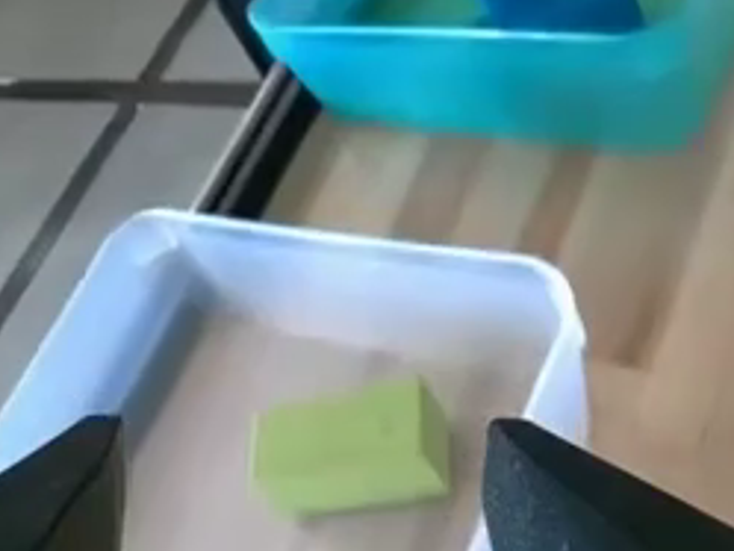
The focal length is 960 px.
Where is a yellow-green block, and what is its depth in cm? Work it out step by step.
Location: (349, 446)
Opposite edges: (253, 473), (449, 431)
Apparent size = √((449 − 253)² + (473 − 431)²) = 200 px
Physical size ≈ 6.7 cm
Depth = focal length × physical size ÷ apparent size = 960 × 6.7 ÷ 200 = 32.2 cm
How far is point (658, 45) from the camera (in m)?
0.31
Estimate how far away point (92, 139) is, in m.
2.12
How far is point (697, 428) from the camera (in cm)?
29.1
